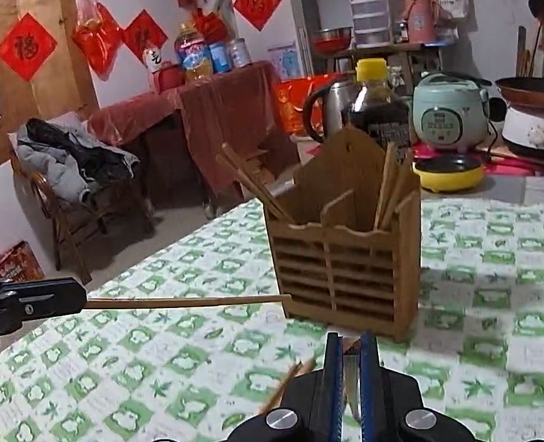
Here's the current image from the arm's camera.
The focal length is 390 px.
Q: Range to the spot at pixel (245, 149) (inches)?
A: 87.7 inches
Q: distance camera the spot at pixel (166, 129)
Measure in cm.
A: 213.4 centimetres
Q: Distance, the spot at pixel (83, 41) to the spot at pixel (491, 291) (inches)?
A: 106.9 inches
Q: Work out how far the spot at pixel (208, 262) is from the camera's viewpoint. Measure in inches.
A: 24.0 inches
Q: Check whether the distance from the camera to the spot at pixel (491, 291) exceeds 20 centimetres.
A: yes
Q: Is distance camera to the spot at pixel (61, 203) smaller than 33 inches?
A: no
